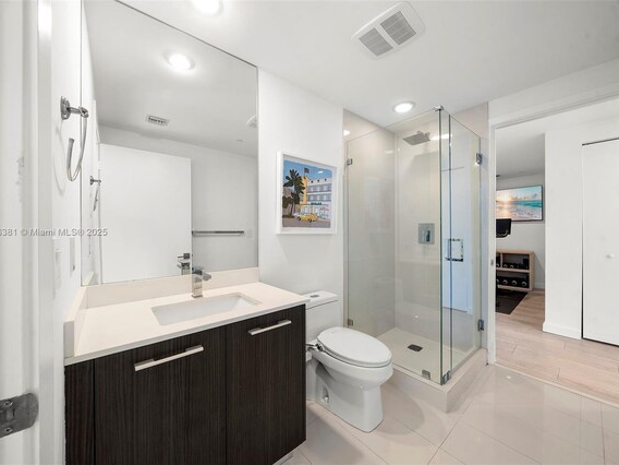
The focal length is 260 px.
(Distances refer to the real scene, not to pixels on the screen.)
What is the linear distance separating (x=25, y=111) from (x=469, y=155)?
2.66 m

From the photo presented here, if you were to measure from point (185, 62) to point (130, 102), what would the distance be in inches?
15.9

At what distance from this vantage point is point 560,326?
280cm

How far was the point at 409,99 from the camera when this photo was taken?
225 cm

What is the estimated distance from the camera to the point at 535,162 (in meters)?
4.14

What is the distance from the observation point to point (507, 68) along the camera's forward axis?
180 centimetres

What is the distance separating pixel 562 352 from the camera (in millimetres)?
2450

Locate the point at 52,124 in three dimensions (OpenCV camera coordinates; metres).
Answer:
(-0.60, -0.25, 0.63)

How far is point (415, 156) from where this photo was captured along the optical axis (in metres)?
2.40

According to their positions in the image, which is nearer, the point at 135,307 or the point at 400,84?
the point at 135,307

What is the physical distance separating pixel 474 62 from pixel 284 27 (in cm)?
129

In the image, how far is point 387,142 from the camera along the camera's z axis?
2726 mm

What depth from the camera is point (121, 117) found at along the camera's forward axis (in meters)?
1.37

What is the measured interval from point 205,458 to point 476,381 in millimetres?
2037

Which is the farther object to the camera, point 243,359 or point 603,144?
point 603,144

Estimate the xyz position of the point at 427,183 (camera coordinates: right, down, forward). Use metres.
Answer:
(1.04, -0.42, 2.25)

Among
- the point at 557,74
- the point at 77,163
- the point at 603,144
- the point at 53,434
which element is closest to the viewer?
the point at 53,434

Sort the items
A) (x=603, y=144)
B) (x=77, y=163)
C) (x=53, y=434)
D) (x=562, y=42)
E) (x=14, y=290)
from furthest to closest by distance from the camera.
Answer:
(x=603, y=144), (x=562, y=42), (x=77, y=163), (x=53, y=434), (x=14, y=290)

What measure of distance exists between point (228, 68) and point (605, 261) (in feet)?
12.7

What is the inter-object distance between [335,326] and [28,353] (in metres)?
1.77

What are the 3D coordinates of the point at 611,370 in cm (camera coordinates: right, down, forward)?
(252, 115, 211)

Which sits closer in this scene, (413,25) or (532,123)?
(413,25)

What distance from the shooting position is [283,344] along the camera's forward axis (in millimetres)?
1286
